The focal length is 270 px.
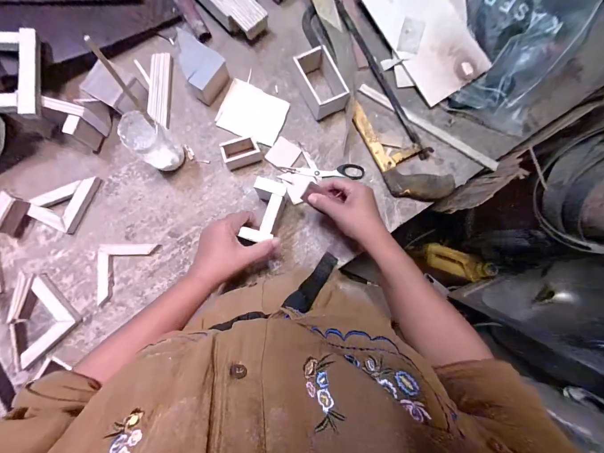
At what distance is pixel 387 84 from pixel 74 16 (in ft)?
1.868

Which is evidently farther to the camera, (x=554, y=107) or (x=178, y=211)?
(x=554, y=107)

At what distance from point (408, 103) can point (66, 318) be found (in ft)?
2.370

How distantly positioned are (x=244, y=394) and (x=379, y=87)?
54.2 centimetres

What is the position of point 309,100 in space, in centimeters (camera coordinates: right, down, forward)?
(1.4, -23.9, 51.2)

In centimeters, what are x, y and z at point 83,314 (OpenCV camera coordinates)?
(-37.7, 15.2, 46.9)

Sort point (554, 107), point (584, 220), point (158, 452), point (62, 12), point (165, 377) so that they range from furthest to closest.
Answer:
1. point (584, 220)
2. point (554, 107)
3. point (62, 12)
4. point (165, 377)
5. point (158, 452)

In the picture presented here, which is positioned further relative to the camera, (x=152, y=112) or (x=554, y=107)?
(x=554, y=107)

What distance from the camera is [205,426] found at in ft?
0.531

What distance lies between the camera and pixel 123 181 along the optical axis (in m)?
0.492

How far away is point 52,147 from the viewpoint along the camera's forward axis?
49.0 cm

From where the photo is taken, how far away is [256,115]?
51.1cm

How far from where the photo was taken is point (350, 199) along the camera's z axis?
39.1 cm

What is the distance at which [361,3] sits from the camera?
52.3 centimetres

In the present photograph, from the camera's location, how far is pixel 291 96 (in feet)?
1.677

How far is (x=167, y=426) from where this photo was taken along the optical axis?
0.158 meters

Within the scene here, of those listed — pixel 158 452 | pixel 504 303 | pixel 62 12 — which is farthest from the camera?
pixel 504 303

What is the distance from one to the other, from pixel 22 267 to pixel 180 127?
0.368 meters

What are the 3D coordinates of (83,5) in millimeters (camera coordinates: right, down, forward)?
(-381, -386, 473)

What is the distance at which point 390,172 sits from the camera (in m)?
0.497

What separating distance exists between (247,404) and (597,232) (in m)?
0.885

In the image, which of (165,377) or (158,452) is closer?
(158,452)

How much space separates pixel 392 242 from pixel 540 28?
1.600 feet
